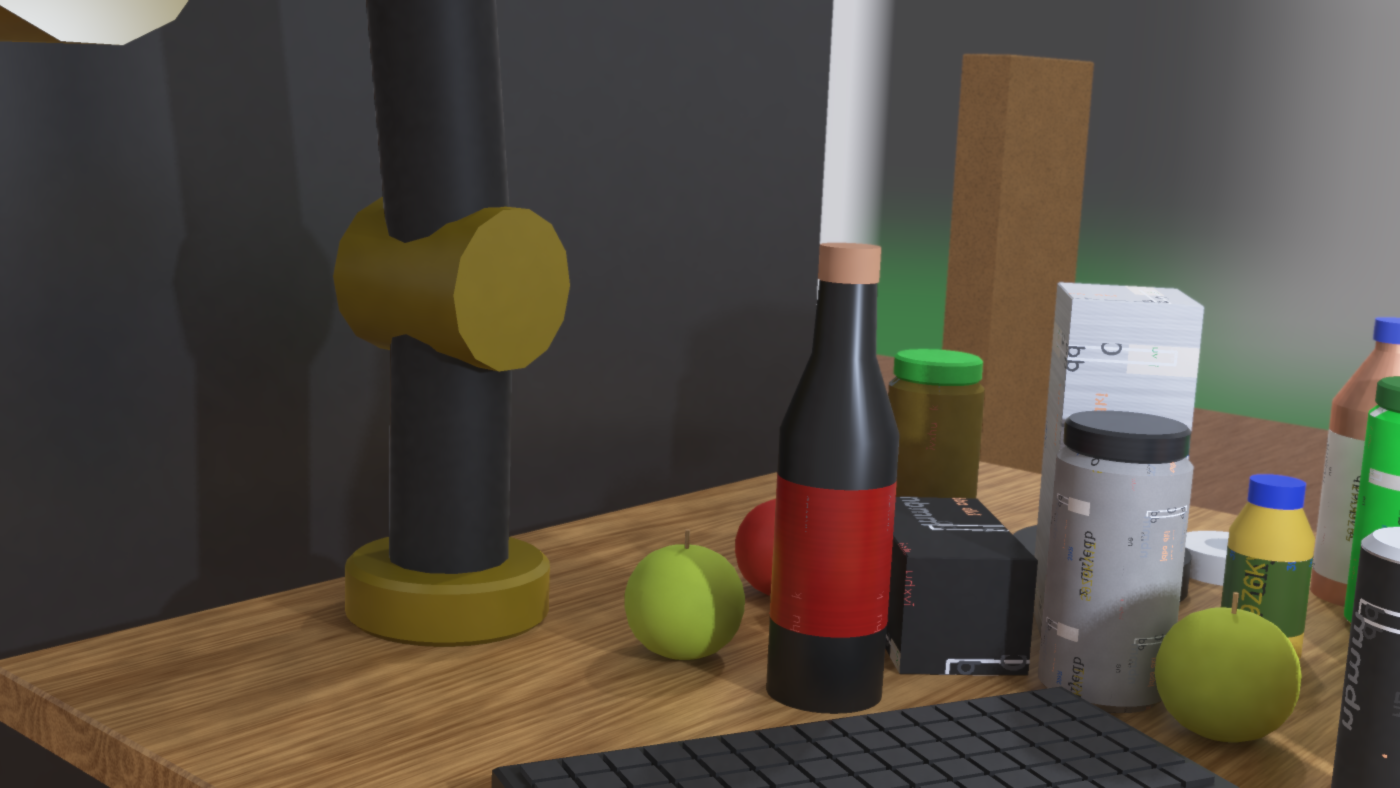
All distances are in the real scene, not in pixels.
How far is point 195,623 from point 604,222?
49.5 centimetres

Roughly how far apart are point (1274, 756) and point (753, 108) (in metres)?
0.769

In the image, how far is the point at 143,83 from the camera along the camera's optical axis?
943 mm

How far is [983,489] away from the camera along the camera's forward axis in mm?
1272

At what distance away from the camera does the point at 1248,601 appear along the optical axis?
0.896 metres

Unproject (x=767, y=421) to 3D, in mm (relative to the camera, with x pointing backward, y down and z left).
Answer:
(-1452, 25, -61)

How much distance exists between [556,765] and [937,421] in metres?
0.418

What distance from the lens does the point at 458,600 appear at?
85.9 centimetres

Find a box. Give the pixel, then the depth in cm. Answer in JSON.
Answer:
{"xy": [958, 591], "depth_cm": 84.8}

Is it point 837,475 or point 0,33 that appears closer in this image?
point 0,33

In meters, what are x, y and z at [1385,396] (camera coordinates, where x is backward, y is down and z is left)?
(-0.929, 0.001, -0.399)

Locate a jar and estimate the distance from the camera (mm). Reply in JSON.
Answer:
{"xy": [1114, 555], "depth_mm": 793}

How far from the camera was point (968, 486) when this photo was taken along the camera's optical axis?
1.030 meters

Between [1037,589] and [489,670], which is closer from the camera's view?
[489,670]

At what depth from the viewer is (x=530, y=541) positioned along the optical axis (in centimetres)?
107.4

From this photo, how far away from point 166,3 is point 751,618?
55.3 centimetres

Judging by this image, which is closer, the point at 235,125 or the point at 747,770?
the point at 747,770

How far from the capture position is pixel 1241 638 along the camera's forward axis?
0.760 metres

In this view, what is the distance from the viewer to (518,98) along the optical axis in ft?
3.826
